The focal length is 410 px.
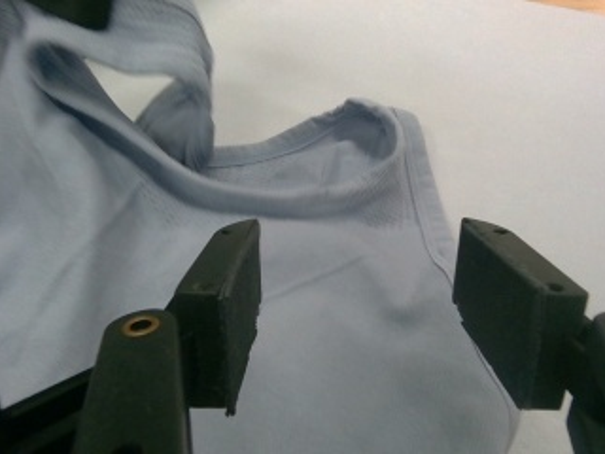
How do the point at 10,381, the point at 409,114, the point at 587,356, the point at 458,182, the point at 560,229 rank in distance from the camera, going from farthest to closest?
the point at 409,114, the point at 458,182, the point at 560,229, the point at 10,381, the point at 587,356

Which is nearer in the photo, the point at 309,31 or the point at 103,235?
the point at 103,235

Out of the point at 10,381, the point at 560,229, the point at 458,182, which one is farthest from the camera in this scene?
the point at 458,182

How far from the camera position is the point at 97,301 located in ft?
0.650

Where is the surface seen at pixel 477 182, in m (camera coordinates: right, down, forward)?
(0.099, -0.025, 0.227)

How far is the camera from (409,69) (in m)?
0.301

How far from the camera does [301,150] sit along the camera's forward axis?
25.6cm

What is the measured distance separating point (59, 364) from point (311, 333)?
0.110m

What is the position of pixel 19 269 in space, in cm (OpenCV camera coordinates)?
(-13.3, 2.0, 19.9)

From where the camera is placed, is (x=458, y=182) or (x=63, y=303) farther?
(x=458, y=182)

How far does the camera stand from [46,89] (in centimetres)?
20.4

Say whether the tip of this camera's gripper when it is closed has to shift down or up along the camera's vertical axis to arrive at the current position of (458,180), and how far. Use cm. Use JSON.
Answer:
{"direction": "up", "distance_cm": 3.3}

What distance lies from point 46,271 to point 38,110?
0.264ft

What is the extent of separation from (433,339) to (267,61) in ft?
0.835

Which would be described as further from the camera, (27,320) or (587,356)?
(27,320)

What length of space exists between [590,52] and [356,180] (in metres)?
0.211

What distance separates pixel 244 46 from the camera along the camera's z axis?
1.155 feet

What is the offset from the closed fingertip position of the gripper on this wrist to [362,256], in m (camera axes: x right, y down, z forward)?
(0.017, 0.009, 0.098)

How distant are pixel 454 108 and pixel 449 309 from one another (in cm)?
14.6

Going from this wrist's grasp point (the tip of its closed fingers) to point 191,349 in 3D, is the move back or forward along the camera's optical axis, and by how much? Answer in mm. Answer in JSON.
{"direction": "back", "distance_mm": 41}

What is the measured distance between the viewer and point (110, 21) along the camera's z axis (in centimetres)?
18.4

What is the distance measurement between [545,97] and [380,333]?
0.199 metres

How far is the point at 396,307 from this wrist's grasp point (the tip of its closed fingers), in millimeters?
89

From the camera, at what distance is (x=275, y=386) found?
17.6 cm

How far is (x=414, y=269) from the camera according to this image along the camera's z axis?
0.200 meters

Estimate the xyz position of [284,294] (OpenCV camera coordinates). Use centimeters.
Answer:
(-0.9, 3.3, 20.3)

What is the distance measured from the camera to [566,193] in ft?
0.701
